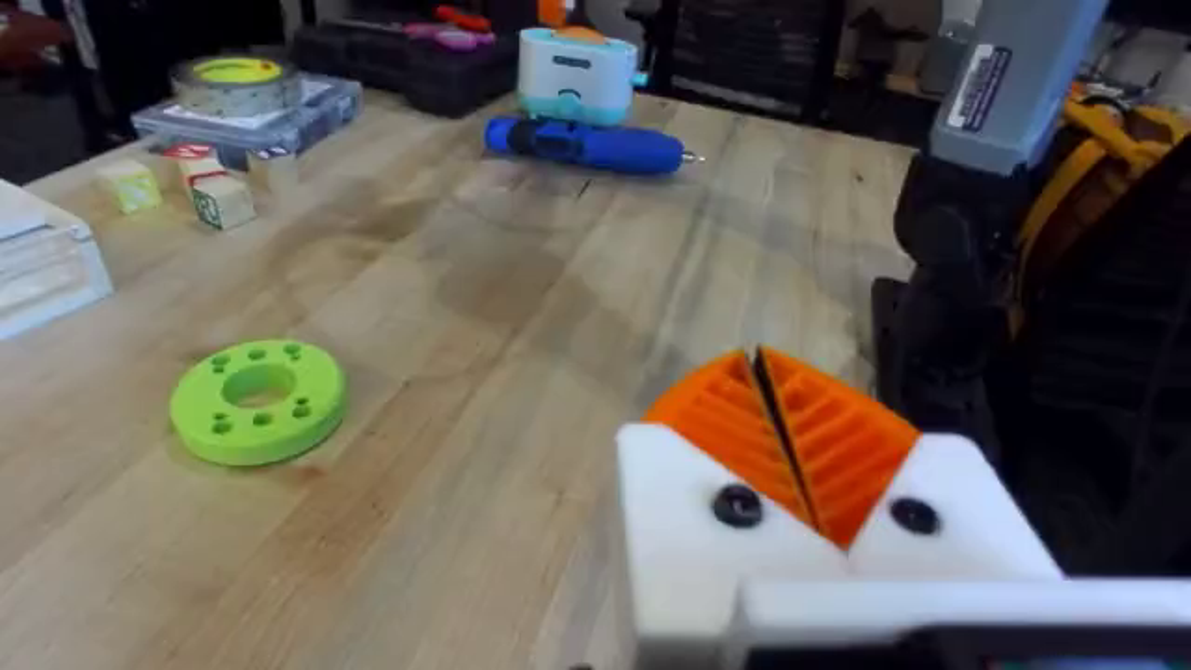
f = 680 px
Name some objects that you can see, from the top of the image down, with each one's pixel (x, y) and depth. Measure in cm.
light blue toy: [570, 73], 75.7 cm
black tool case: [434, 79], 75.7 cm
tape roll: [222, 86], 62.3 cm
clear plastic case: [330, 103], 70.0 cm
blue electric screwdriver: [620, 149], 68.4 cm
wooden letter block: [194, 162], 56.2 cm
wooden letter block: [274, 172], 58.9 cm
wooden letter block: [133, 187], 54.0 cm
wooden letter block: [222, 201], 52.7 cm
white box: [51, 263], 42.9 cm
green plastic ring: [261, 402], 38.6 cm

